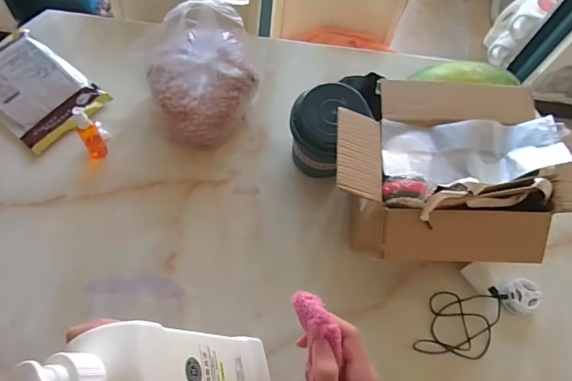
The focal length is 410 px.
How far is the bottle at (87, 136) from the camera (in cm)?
76.0
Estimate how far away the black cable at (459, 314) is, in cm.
72.7
